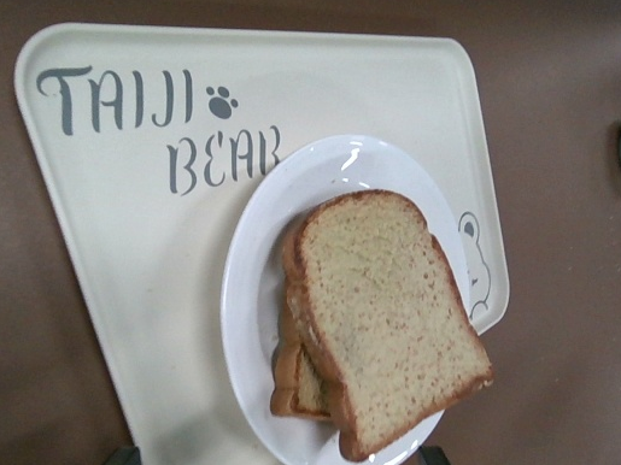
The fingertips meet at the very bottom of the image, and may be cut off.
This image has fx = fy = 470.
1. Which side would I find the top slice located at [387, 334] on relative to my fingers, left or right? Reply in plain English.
Right, judging by the image.
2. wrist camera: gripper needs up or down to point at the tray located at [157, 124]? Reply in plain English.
Up, toward the tray located at [157, 124].
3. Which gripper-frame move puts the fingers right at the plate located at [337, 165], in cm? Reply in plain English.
2.8 centimeters right, 12.5 centimeters up and 15.6 centimeters forward in the gripper frame.
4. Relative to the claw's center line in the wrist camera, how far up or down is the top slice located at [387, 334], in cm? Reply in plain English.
Around 2.2 centimeters up, I think.
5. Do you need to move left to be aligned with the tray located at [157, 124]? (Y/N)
Y.
